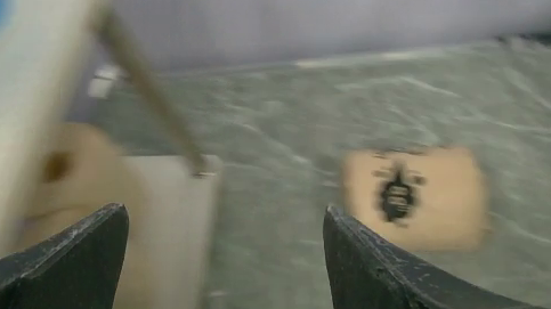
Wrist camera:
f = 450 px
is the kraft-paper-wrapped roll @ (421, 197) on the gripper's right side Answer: Yes.
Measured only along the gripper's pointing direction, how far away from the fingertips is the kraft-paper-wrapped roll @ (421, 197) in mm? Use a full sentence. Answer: Counting only the direction the gripper points, the kraft-paper-wrapped roll @ (421, 197) is ahead of the jaw tips by 174 mm.
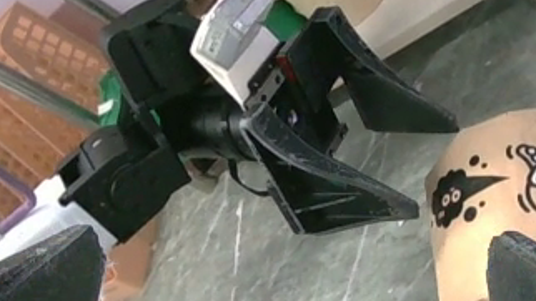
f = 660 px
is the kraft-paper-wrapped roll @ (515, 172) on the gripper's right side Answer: Yes.
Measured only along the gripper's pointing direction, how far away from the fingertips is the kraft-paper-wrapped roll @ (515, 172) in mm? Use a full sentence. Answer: Counting only the direction the gripper points, the kraft-paper-wrapped roll @ (515, 172) is ahead of the jaw tips by 162 mm.
